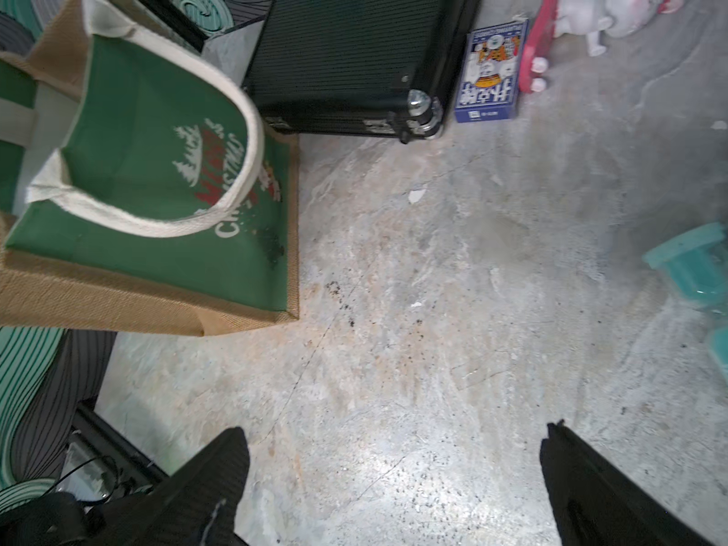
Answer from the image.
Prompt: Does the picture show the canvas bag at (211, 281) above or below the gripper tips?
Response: above

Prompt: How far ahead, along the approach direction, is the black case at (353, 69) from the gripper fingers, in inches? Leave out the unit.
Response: 13.2

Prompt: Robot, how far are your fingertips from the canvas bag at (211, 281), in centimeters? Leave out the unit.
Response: 27.1

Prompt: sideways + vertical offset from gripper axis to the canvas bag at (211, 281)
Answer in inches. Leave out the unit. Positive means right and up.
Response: (-6.9, -2.2)

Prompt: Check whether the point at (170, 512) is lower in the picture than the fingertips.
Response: yes

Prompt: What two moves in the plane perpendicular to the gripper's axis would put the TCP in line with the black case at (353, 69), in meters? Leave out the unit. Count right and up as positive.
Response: (-0.040, 0.122)

